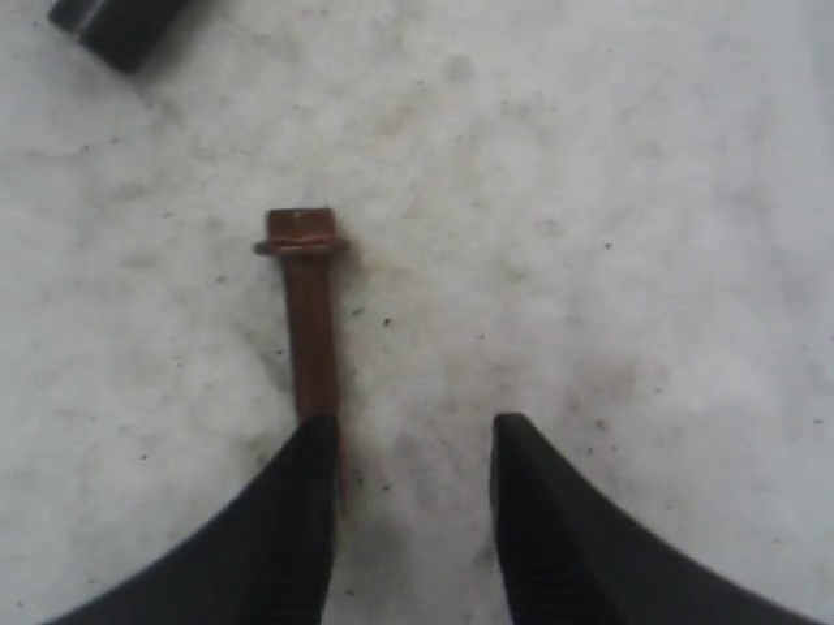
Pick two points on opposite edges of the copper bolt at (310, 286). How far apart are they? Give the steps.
Real size ≈ 4.2 cm
Opposite edges: (291, 209), (338, 395)
Apparent size = sqrt((338 - 291)^2 + (395 - 209)^2) = 192 px
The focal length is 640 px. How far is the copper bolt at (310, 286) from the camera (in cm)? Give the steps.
Distance from the camera = focal length * real size / apparent size = 640 * 4.2 / 192 = 14.0 cm
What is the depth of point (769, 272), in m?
0.155
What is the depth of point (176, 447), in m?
0.145
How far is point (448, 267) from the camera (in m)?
0.148
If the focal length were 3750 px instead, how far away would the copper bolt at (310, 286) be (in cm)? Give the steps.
Distance from the camera = focal length * real size / apparent size = 3750 * 4.2 / 192 = 82.0 cm
